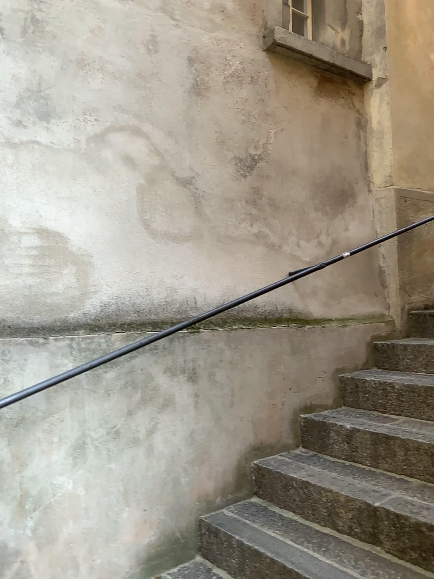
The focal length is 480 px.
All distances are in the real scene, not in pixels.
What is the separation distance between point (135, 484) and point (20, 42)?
1.82m

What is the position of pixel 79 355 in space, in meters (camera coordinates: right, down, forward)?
(-0.52, 0.25, 1.82)

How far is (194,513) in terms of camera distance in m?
2.01

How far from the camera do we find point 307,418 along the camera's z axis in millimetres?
2314

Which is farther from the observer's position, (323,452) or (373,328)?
(373,328)

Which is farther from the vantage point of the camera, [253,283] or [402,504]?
[253,283]

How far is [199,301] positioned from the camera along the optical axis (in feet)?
7.30

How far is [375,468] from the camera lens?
2.00 m

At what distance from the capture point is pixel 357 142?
3059 mm

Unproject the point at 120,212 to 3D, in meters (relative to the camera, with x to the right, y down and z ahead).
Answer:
(-0.43, -0.33, 2.10)

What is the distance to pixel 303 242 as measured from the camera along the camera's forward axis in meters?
2.66

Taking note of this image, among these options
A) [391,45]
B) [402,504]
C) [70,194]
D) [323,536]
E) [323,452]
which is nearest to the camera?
[402,504]

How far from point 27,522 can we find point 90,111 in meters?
1.63

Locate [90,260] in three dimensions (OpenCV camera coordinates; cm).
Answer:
(-52, -11, 198)

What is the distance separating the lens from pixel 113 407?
6.15 feet

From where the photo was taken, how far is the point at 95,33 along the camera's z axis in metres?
2.14

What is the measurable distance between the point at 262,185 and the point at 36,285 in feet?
4.33

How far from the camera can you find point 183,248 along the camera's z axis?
7.39 feet

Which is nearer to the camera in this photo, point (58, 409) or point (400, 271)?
point (58, 409)

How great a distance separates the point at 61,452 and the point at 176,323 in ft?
2.23

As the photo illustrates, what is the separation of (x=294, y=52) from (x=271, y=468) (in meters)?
2.29

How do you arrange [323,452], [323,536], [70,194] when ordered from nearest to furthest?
[323,536] < [70,194] < [323,452]

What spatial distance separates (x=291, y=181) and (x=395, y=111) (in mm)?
974
